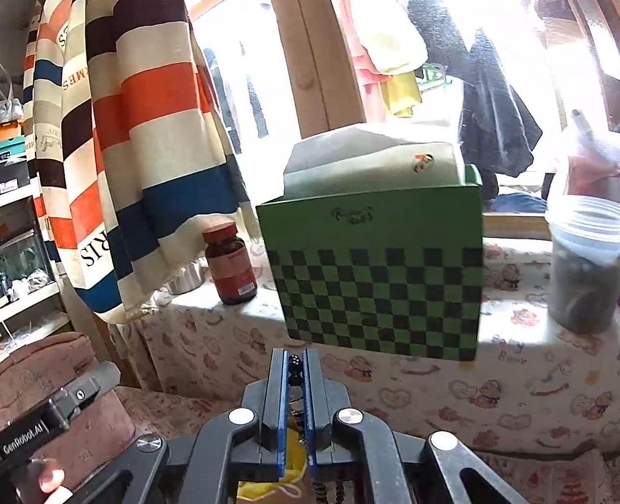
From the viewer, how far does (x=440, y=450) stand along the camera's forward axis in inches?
2.30

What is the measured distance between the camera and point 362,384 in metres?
0.291

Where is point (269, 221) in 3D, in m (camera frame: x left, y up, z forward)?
(0.033, 0.025, 0.243)

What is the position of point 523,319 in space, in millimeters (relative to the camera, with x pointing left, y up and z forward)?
(-199, -56, 223)

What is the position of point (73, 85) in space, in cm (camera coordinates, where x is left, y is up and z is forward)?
(37.0, 28.2, 31.4)

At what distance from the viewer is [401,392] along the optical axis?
0.883 feet

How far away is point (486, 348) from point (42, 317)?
1.643 m

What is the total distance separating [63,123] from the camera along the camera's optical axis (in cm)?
33.0

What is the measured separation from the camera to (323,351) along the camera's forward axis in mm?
298

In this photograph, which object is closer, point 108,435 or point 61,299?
point 108,435

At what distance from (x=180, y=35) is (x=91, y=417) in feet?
1.651

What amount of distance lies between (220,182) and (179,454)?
13.21 inches

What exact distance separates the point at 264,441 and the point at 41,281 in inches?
55.71

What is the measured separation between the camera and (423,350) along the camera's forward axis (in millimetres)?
216

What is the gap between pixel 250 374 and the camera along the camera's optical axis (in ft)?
1.284

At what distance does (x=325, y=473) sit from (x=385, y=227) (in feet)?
0.524

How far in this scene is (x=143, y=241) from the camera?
33.0 cm

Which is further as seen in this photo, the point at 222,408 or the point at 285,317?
the point at 222,408

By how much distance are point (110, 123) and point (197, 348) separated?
0.353 metres

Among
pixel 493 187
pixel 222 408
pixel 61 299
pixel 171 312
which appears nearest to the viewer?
pixel 222 408

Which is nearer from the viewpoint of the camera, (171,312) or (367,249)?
(367,249)

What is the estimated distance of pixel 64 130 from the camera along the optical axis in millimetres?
334

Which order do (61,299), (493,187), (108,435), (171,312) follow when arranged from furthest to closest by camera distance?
1. (61,299)
2. (493,187)
3. (171,312)
4. (108,435)
